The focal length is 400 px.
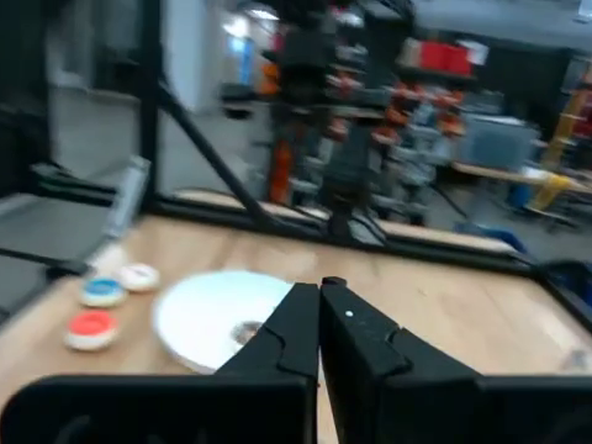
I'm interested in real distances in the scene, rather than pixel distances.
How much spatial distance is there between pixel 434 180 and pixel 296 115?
1.974 meters

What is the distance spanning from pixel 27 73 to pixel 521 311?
297.9 centimetres

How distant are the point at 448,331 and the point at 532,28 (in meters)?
4.047

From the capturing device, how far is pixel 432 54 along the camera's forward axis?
201.1 centimetres

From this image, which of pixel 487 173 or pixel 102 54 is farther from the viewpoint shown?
pixel 102 54

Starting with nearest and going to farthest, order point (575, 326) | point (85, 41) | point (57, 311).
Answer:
1. point (57, 311)
2. point (575, 326)
3. point (85, 41)

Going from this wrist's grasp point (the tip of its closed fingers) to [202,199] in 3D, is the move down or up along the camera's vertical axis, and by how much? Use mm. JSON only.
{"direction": "up", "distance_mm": 65}

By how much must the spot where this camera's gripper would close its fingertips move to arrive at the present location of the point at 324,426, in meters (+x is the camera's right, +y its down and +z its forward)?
(0.020, 0.161, 0.242)

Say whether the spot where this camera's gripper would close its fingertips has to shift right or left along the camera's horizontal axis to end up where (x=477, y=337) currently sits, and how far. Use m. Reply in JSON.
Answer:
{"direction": "right", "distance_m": 0.225}

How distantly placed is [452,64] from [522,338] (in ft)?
5.931

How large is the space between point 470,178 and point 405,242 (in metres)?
1.797

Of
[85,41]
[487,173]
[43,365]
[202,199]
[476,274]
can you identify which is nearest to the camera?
[43,365]

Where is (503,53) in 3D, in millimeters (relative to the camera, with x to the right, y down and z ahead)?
(1697, -1379, 3336)

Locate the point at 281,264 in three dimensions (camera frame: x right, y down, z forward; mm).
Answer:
(-23, 66, 621)

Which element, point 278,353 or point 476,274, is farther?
point 476,274

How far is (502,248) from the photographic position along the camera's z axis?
2.572 ft

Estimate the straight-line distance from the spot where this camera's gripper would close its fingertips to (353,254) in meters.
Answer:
0.592

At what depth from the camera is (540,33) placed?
3.611 meters

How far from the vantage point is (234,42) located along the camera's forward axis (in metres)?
4.090

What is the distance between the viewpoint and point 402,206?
2221 millimetres

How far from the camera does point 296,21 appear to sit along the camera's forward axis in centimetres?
38.4

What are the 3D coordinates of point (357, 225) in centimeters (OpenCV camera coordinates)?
(11.0, 0.6, 73.4)

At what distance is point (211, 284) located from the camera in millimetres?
501

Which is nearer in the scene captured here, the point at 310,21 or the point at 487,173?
the point at 310,21

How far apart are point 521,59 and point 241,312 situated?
12.242 ft

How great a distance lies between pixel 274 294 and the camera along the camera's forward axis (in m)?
0.510

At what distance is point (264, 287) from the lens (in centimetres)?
51.8
